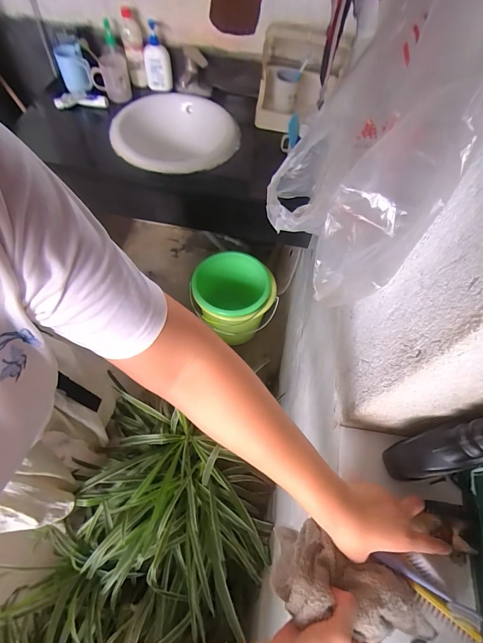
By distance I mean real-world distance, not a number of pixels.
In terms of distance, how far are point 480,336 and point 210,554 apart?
0.80 m

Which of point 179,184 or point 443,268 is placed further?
point 179,184

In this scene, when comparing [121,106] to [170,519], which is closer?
[170,519]

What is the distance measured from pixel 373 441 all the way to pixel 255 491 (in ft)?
1.90

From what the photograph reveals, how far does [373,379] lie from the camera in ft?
1.28

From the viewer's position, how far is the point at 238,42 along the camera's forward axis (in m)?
1.08

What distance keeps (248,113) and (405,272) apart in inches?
46.84

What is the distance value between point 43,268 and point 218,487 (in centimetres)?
82.9

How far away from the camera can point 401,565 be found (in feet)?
1.13

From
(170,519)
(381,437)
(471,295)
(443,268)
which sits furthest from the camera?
(170,519)

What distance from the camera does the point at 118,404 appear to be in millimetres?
1090

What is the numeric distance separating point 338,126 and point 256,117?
32.20 inches

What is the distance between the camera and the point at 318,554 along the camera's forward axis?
34.3 centimetres

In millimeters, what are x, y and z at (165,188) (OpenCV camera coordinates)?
(-234, -406, 1049)

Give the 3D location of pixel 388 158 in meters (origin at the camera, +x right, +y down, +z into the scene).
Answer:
(0.130, -0.143, 0.300)

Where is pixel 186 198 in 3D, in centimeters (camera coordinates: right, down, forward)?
(-16.8, -37.5, 104.4)

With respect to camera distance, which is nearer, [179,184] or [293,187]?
[293,187]

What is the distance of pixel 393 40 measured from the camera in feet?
1.05

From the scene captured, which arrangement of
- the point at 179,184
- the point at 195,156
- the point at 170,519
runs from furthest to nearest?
the point at 195,156
the point at 179,184
the point at 170,519

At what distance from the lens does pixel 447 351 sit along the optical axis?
0.26 m

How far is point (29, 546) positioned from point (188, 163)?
132.7 centimetres

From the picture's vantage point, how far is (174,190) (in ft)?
3.38

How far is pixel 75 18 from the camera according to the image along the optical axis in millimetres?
1186
